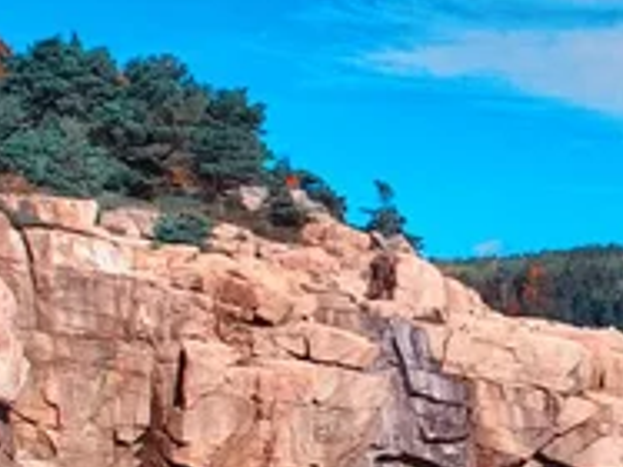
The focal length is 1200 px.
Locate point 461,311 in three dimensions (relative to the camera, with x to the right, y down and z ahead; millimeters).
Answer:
(4111, 2147, 32372)

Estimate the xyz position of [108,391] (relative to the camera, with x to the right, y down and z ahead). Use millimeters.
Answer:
(-4581, 3634, 27710)

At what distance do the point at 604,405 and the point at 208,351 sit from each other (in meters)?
10.9

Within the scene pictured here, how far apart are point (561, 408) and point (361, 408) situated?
5.72 metres

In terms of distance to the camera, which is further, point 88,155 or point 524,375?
point 88,155

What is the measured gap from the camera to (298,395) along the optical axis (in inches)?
1095

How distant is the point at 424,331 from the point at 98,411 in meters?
8.19

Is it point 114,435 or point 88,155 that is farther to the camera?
point 88,155

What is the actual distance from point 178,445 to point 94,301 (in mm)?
3769

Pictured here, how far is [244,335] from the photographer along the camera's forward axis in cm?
2860

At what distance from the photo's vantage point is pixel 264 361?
2801 centimetres

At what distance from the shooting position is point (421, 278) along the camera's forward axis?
32218 mm

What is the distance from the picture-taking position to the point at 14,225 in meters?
28.1

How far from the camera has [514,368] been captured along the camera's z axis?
101ft

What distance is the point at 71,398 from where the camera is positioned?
27.5 meters

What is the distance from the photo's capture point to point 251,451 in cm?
2747

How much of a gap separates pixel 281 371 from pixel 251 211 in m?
12.1

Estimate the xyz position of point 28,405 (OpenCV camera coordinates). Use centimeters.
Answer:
(-626, 386, 2726)

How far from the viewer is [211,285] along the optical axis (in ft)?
95.4

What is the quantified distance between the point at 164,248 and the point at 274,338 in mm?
3679
